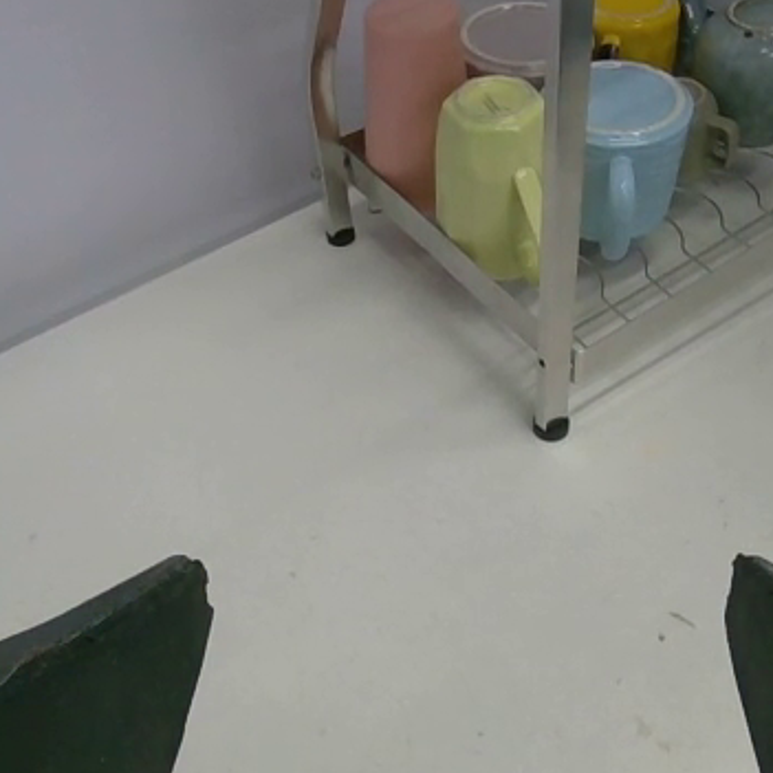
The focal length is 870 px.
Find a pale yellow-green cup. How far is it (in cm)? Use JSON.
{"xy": [492, 117], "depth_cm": 51.3}
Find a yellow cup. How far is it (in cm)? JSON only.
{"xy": [637, 12], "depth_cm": 63.2}
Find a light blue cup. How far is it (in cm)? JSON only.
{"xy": [637, 106], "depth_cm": 55.8}
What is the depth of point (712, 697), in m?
0.445
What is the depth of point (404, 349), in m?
0.614
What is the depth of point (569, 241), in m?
0.447
